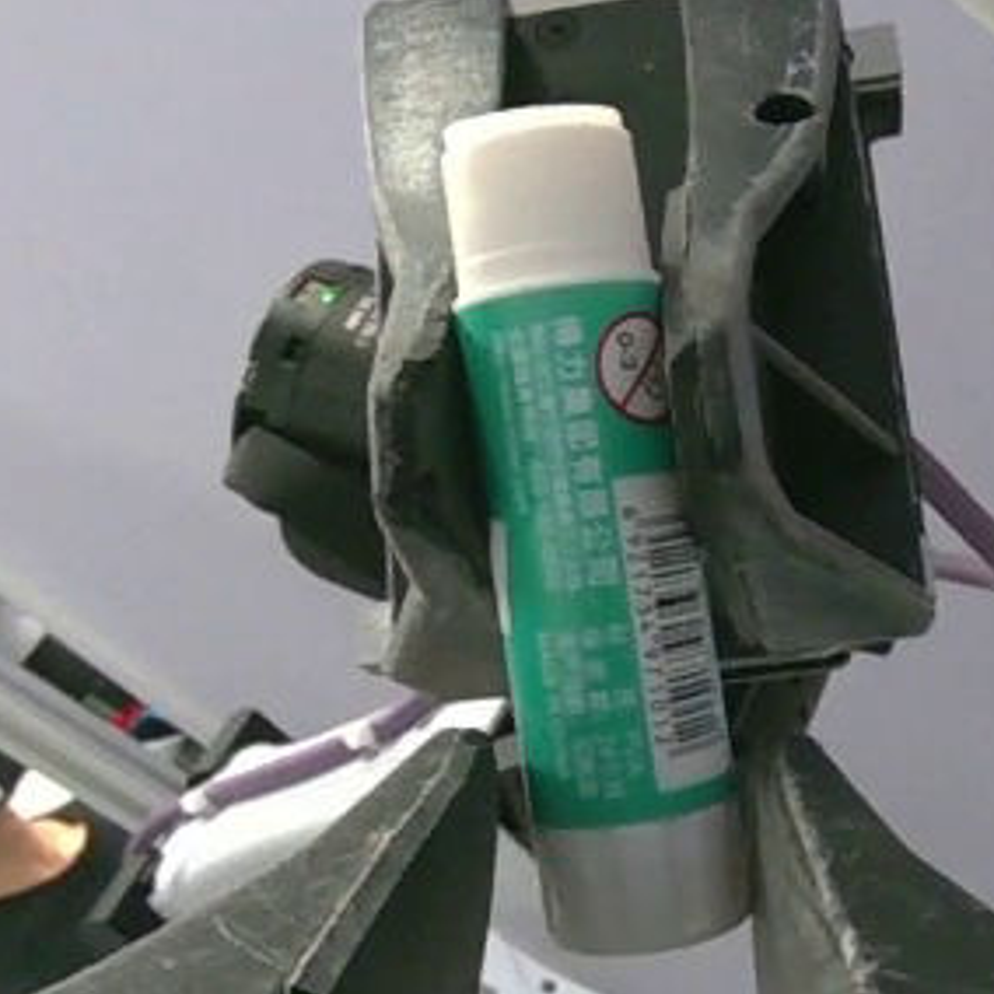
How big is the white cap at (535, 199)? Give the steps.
Real size ≈ 1.7 cm
Opposite edges: (450, 210), (637, 186)
Size in pixels = √((637 - 450)² + (210 - 186)²) = 189 px
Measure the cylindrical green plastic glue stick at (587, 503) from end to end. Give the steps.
Real size ≈ 7.5 cm
Opposite edges: (527, 111), (656, 948)
Size in pixels = √((656 - 527)² + (948 - 111)²) = 847 px
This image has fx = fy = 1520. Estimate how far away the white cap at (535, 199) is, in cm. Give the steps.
Depth = focal length × real size / size in pixels = 1520 × 1.7 / 189 = 13.7 cm
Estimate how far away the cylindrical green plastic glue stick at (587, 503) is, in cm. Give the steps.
Depth = focal length × real size / size in pixels = 1520 × 7.5 / 847 = 13.5 cm
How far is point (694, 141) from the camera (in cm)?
18.2
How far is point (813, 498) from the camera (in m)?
0.190
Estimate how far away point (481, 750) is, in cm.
13.9
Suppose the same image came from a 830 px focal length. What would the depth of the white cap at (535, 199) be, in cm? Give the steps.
Depth = focal length × real size / size in pixels = 830 × 1.7 / 189 = 7.5 cm
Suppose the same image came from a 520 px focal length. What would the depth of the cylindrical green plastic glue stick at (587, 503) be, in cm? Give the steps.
Depth = focal length × real size / size in pixels = 520 × 7.5 / 847 = 4.6 cm
